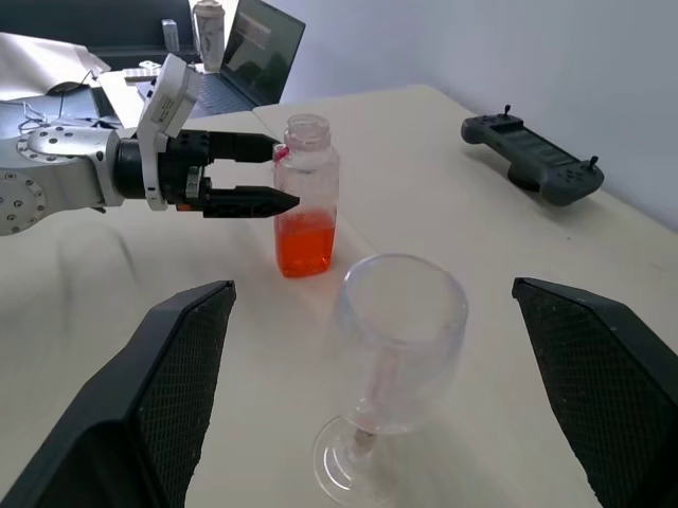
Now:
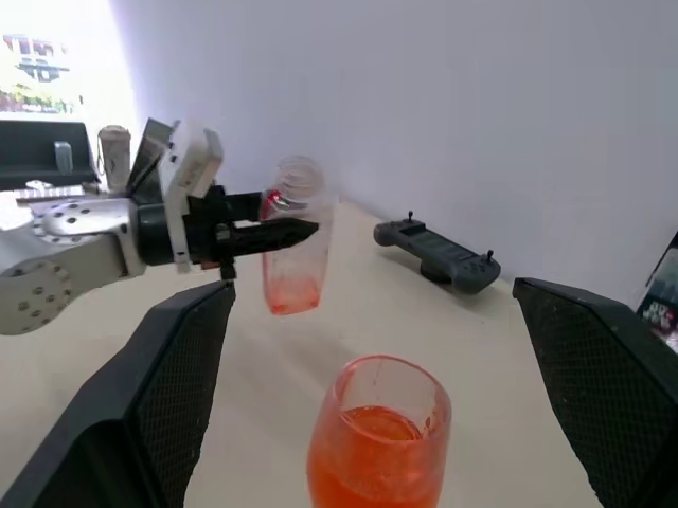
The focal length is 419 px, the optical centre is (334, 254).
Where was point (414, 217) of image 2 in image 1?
[511, 112]
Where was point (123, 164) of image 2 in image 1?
[217, 43]
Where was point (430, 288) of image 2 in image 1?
[515, 194]
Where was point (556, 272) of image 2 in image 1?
[677, 189]
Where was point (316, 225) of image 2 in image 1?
moved
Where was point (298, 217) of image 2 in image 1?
moved
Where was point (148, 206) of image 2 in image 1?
moved
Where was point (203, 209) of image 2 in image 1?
moved
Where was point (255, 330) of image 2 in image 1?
hidden
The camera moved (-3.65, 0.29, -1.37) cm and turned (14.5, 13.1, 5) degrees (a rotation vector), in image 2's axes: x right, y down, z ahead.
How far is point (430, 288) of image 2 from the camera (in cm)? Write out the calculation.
In image 1: (515, 194)
Lens distortion: small
Without the rotation = (515, 194) rotated by (-14.5, -13.1, -5) degrees = (408, 291)
Disparity in x = 408 - 430 = -22 px
Pixels from centre = 408 - 334 = 74 px
Depth = (focal length × move right - pixels from centre × move ahead) / disparity = (419 × (-3.65) - 74 × (-1.37)) / (-22) = (-1529.35 - (-101.38)) / (-22) = -1427.97 / (-22) = 64.9 cm
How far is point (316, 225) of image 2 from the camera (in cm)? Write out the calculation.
In image 1: it moved, so can't triangulate
Estimated depth ≈ 36.7 cm
